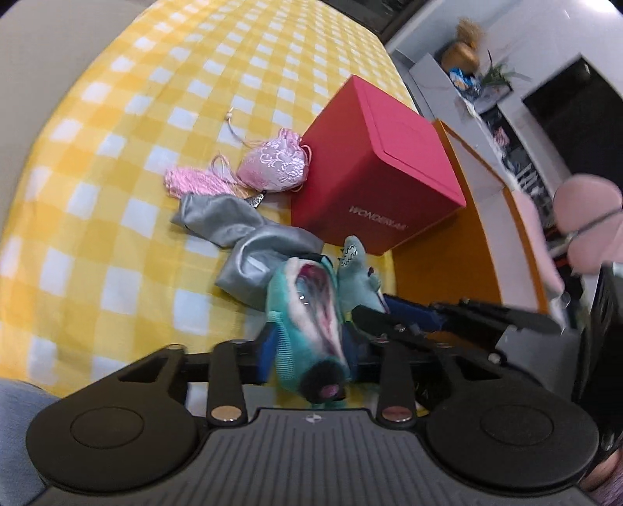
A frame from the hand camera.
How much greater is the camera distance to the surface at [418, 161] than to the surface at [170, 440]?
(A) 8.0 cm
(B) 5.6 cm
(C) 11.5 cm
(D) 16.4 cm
(D)
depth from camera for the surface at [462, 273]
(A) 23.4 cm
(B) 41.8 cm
(A)
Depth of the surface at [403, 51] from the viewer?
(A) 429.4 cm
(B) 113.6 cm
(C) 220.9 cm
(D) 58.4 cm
(C)
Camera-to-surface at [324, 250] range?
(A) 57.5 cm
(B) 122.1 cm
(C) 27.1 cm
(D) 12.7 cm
(C)
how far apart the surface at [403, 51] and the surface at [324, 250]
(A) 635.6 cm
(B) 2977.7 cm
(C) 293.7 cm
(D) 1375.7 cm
(C)
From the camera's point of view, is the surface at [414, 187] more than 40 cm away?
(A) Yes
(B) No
(B)
